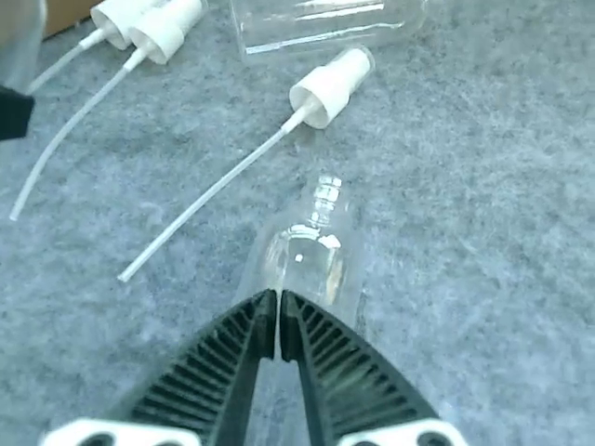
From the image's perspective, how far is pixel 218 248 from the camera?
174 mm

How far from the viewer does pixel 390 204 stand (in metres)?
0.178

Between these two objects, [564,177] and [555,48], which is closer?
[564,177]

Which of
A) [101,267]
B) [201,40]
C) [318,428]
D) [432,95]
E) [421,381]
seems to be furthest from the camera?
[201,40]

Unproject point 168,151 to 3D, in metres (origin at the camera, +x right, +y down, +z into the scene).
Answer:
(-0.065, -0.033, 0.196)

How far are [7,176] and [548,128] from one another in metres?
0.249

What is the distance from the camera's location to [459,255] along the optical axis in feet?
0.547

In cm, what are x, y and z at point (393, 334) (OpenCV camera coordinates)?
(3.2, 4.1, 15.5)

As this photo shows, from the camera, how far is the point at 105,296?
0.551ft

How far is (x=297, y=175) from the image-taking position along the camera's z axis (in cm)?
18.7

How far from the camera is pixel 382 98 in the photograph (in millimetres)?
202

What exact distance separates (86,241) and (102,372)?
0.183 ft

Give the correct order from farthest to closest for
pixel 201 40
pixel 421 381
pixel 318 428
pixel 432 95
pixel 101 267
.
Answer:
pixel 201 40 → pixel 432 95 → pixel 101 267 → pixel 421 381 → pixel 318 428

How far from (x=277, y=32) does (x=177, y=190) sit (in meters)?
0.105

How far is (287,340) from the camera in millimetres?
115

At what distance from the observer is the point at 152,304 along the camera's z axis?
0.165 metres

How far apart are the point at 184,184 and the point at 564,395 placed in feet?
0.553

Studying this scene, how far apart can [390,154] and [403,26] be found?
3.20 inches

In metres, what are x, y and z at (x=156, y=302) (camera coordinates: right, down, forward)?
(-0.060, 0.031, 0.166)

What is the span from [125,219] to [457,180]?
0.475 feet

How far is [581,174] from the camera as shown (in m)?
0.179

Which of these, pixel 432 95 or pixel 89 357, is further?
pixel 432 95

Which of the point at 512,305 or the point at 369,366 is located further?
the point at 512,305
